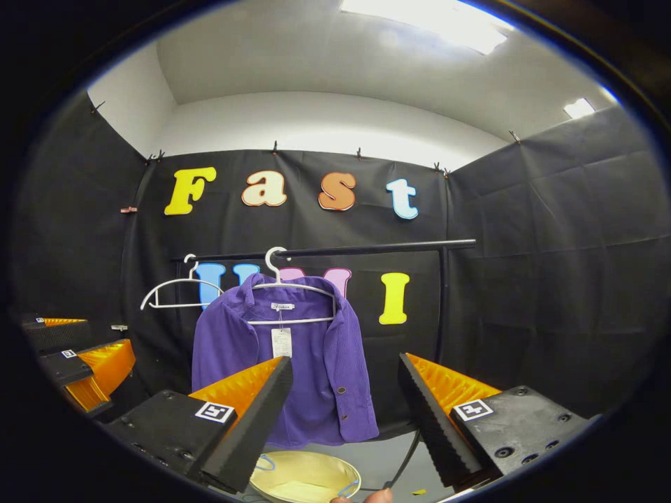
camera distance difference the spot at x=478, y=125 vs the spot at x=346, y=427: 121.9 cm
Distance (the spot at x=478, y=125, the spot at x=362, y=425): 282.2 cm
range to the spot at x=374, y=198: 114.8 cm
Distance (the spot at x=247, y=298, the spot at x=346, y=427): 50.4 cm
the spot at x=472, y=283 range from camera: 102.9 cm
distance between the spot at x=472, y=283 and the spot at x=374, y=198: 73.7 cm
deeper of the spot at x=362, y=425 and the spot at x=247, y=298: the spot at x=362, y=425
the spot at x=381, y=158 camera depth: 124.2 cm
